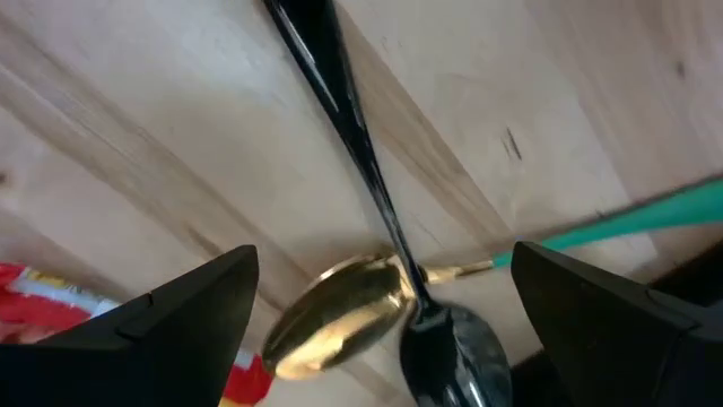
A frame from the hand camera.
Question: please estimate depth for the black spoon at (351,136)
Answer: Roughly 0.125m.

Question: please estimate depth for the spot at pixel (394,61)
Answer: Roughly 0.117m.

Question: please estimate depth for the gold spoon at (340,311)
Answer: Roughly 0.133m.

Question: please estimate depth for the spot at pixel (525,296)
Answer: Roughly 0.102m.

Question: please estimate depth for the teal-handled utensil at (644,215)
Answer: Roughly 0.148m.

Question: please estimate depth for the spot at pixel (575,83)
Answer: Roughly 0.125m.

